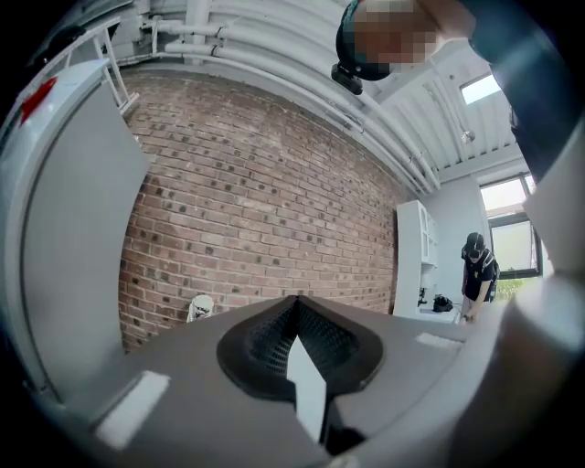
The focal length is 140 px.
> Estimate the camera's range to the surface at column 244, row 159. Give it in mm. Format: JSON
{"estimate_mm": 736}
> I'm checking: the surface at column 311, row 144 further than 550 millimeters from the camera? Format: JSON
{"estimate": true}
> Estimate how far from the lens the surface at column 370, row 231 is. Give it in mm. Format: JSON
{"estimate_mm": 1140}
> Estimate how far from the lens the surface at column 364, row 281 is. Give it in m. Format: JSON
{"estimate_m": 1.034}
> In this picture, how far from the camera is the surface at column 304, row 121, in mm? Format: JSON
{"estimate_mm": 994}
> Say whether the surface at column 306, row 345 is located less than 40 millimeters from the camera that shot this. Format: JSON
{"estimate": false}
